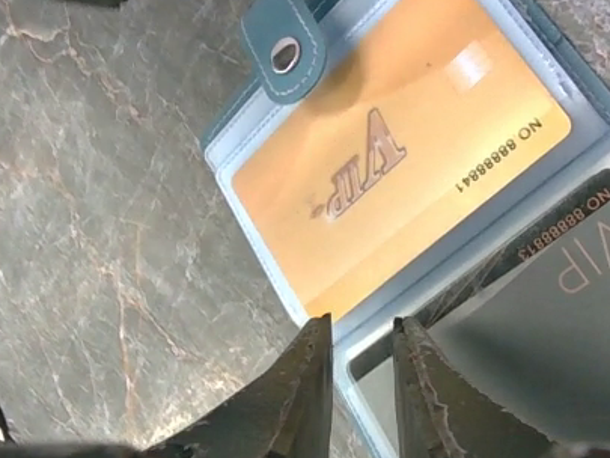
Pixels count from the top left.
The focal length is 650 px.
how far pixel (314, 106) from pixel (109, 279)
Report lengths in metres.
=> About 0.115m, straight-line.
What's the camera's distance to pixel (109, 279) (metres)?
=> About 0.248m from the camera.
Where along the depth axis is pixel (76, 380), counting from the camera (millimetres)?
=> Maybe 260mm.
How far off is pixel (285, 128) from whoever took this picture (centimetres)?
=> The depth is 18.3cm.
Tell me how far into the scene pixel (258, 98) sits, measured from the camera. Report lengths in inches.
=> Close to 7.5in.
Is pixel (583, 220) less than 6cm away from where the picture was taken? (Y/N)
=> N
